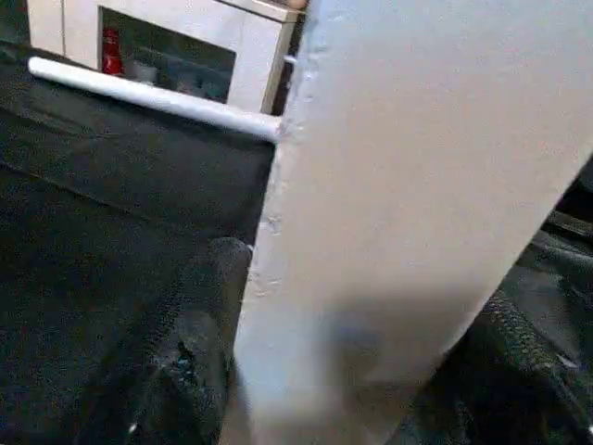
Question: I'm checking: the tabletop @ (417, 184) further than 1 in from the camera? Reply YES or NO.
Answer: YES

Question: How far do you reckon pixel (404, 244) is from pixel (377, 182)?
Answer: About 12 mm, straight-line.

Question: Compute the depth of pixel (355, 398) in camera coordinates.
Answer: Pixel (355, 398) sits about 81 mm away.

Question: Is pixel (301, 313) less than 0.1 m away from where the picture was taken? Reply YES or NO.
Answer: YES

